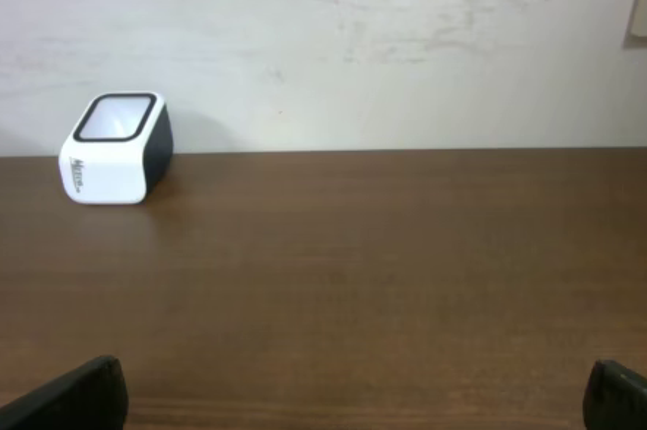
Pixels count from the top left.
<question>if the fingers only open to 2 inches, is the scanner narrow enough for them? Reply YES or NO.</question>
<answer>NO</answer>
<question>which way must the scanner travel sideways to end up centred in the photo?</question>
<answer>right</answer>
